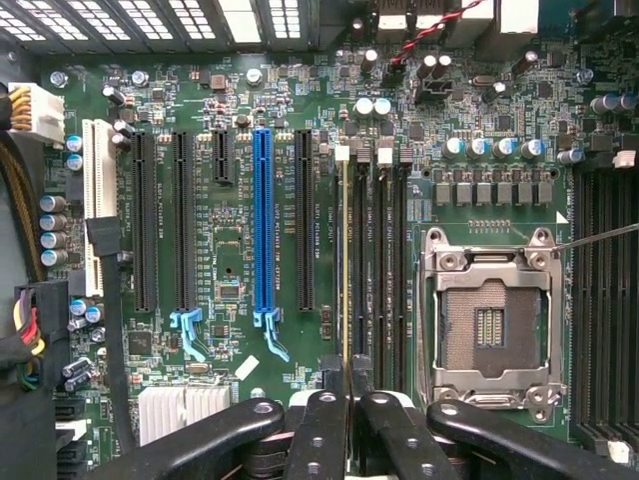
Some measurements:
From the camera, how far is the spot at (251, 120)? Report lengths in cm. Leave out the unit.

20.2

depth of the spot at (19, 46)
Report lengths in cm. Leave out the unit.

19.1

Looking at this photo, what's the depth of the spot at (53, 320)? Report lengths in cm. Leave out the unit.

19.0

How much distance lies between the spot at (210, 134) and the spot at (19, 46), point to point? Report lengths in cm. Leave out the unit.

10.0

please estimate depth for the spot at (210, 134)
Report lengths in cm. Leave out the unit.

20.2

Say the depth of the spot at (574, 21). Report lengths in cm. Leave out the unit.

19.9

Range to the spot at (356, 82)? Report lengths in cm. Leave out the unit.

20.2

